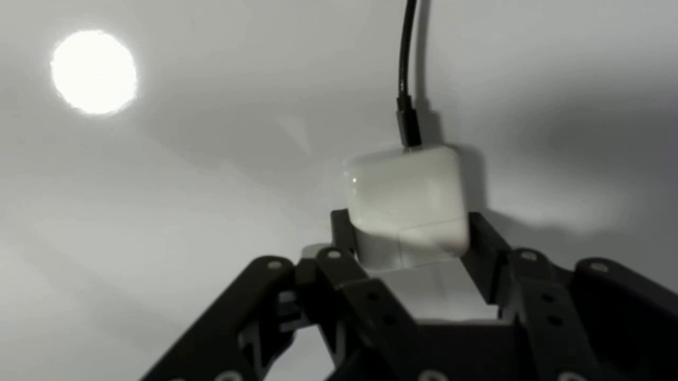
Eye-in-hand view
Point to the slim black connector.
column 408, row 126
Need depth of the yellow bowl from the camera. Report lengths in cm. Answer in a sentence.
There isn't a yellow bowl in this view.
